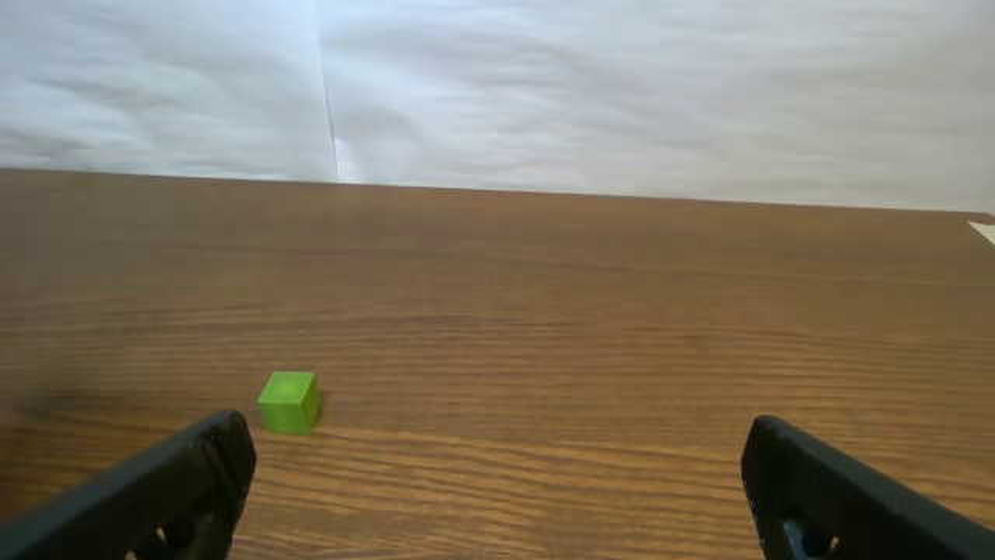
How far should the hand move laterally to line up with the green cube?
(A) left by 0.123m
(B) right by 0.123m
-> (A)
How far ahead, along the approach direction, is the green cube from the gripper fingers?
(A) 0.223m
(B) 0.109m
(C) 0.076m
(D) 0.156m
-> (D)
